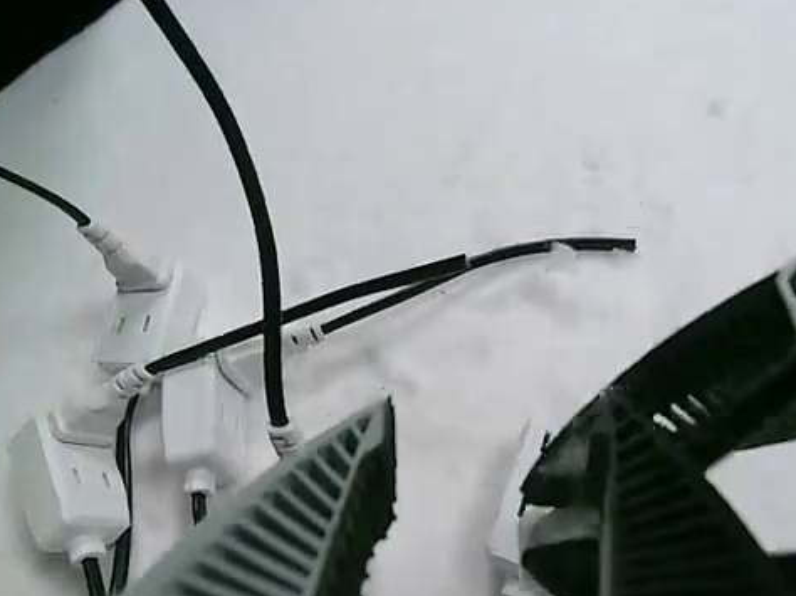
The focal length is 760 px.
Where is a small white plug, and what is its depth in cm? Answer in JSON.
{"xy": [205, 408], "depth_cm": 25.5}
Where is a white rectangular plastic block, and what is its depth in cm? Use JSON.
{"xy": [153, 323], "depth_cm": 28.6}
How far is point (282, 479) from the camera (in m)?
0.105
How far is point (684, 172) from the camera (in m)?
0.284
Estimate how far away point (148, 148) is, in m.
0.336
